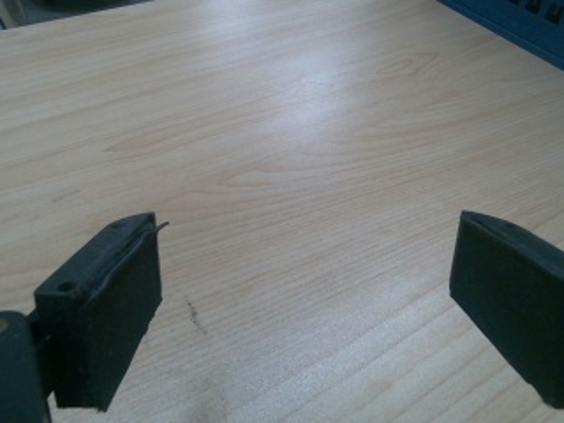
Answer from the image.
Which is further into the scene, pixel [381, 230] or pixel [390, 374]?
pixel [381, 230]
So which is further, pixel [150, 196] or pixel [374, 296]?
pixel [150, 196]
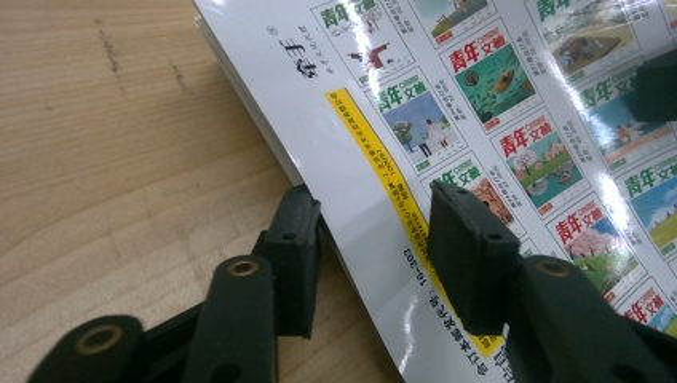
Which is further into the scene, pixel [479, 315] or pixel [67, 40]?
pixel [67, 40]
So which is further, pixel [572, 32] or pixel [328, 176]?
pixel [572, 32]
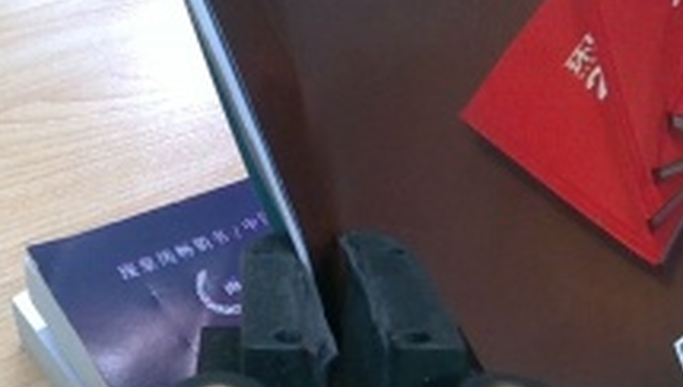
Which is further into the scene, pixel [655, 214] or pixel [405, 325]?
pixel [655, 214]
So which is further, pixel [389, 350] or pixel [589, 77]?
pixel [589, 77]
